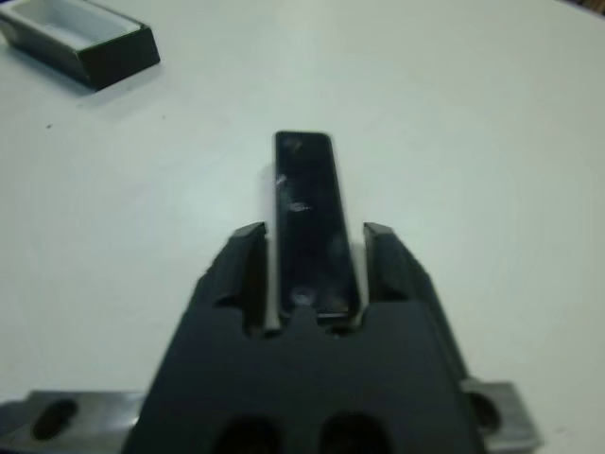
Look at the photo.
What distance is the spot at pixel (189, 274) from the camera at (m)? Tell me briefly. Along the camera's viewing axis, the spot at pixel (189, 274) is 0.121 m out.
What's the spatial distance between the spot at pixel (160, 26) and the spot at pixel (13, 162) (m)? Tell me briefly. Straight-line distance, the spot at pixel (160, 26) to the spot at pixel (13, 162): 0.161 m.
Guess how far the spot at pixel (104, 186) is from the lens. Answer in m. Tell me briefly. The depth of the spot at pixel (104, 186) is 0.140 m.
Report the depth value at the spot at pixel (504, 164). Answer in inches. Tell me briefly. In camera coordinates, the spot at pixel (504, 164) has a depth of 6.9 in.
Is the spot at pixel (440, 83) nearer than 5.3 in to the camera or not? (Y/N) N
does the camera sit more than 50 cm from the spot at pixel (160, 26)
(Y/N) N
